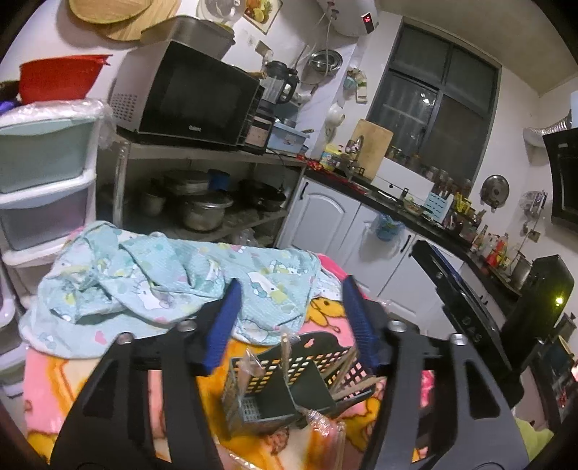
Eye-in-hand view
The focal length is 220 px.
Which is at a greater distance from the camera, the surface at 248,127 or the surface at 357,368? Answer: the surface at 248,127
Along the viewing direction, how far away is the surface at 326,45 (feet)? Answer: 4.3ft
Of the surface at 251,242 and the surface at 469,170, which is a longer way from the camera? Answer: the surface at 469,170
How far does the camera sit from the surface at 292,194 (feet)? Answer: 4.9ft
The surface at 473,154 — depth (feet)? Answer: 4.6ft
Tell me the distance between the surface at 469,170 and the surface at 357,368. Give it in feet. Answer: 6.7ft
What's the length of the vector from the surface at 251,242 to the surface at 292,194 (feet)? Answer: 1.6ft
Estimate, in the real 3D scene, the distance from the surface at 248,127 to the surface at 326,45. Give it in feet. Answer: 4.3ft
